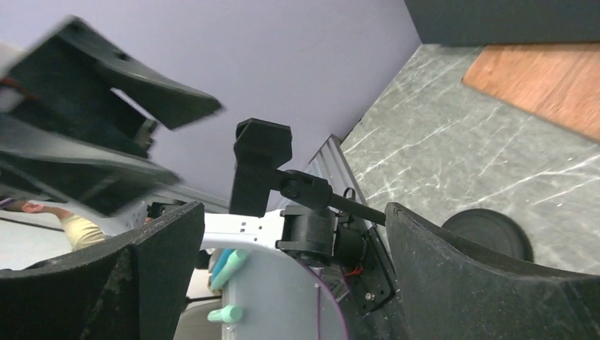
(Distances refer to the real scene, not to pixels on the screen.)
Straight-line distance, the spot at pixel (x=570, y=74) to the spot at pixel (x=520, y=224): 6.8 inches.
Measured from the camera, the farther of the spot at pixel (x=112, y=136) and the spot at pixel (x=175, y=205) is the spot at pixel (x=175, y=205).
In this image, the depth of the spot at pixel (x=570, y=74) is roughly 13.0 inches.
The spot at pixel (x=279, y=322) sits 24.8 inches from the camera.
Seen from the camera, the spot at pixel (x=472, y=211) lies at a depth of 14.6 inches.
The photo places the spot at pixel (x=272, y=225) at a depth of 17.8 inches.
The vector from the spot at pixel (x=472, y=211) to the spot at pixel (x=272, y=225) has a length of 10.5 inches.
Along the camera's viewing axis, the spot at pixel (x=520, y=224) is 13.1 inches out.
